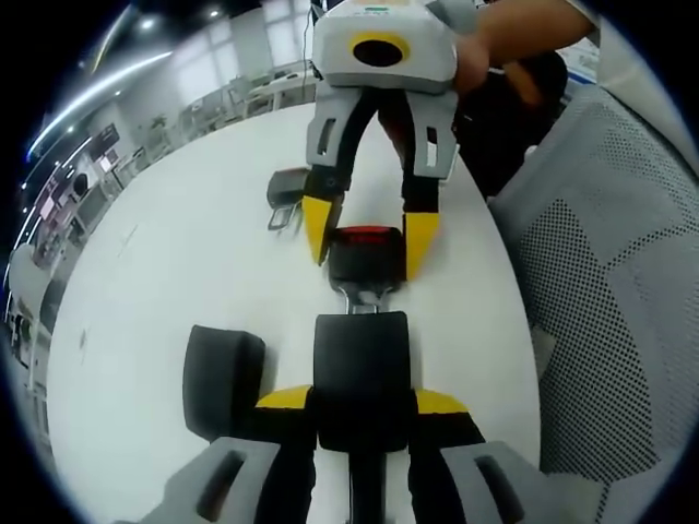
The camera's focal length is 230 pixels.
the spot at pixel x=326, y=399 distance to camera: 9.8cm.
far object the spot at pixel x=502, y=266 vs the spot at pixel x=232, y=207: The spot at pixel x=232, y=207.
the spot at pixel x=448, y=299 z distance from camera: 15.5cm.
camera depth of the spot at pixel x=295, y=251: 19.0cm.
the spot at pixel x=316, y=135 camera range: 13.3cm.
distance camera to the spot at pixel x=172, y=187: 31.8cm.
